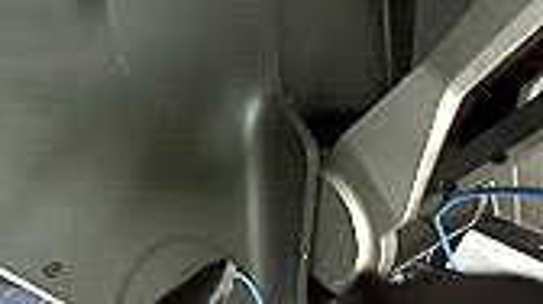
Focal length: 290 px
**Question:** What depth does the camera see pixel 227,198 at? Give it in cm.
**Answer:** 23.1 centimetres

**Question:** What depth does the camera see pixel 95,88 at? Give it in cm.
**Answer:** 17.2 centimetres

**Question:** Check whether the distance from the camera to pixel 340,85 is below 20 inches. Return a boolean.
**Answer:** True

